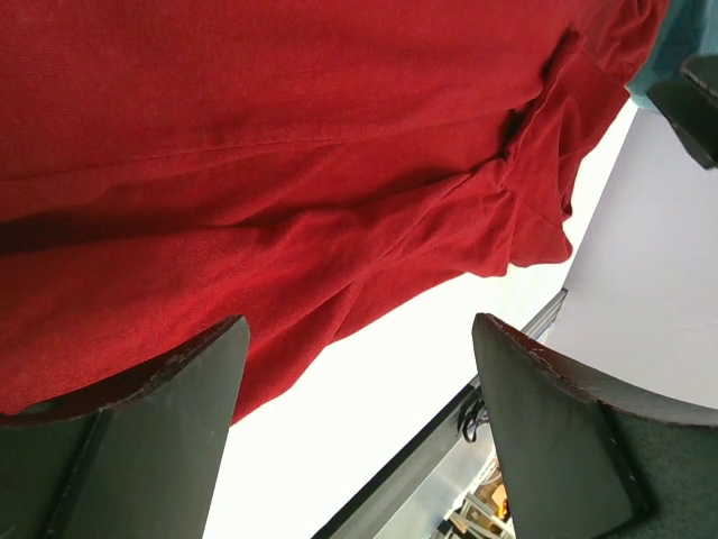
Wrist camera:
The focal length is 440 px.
* **distance camera to the spot at (268, 492) (millimetres):** 307
* **the spot at (543, 128) distance from lens (millimetres):** 345
* **the spot at (296, 76) depth from viewpoint (millimetres):** 158
* **the spot at (376, 259) → the spot at (211, 367) length (millimetres):** 130
* **the spot at (240, 160) camera range (millimetres):** 159
